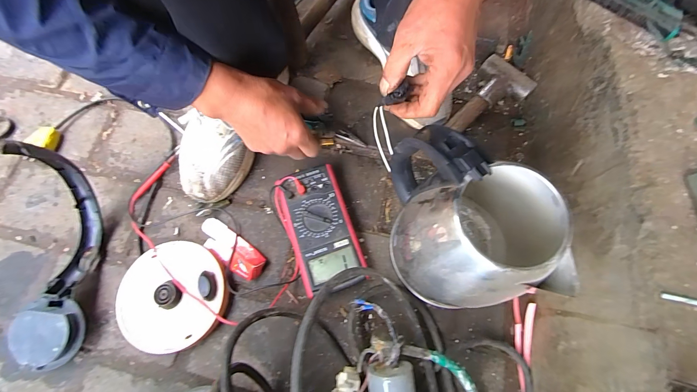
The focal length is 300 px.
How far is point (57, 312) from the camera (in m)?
0.34
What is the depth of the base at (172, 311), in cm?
40.1
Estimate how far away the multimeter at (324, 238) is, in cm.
42.5
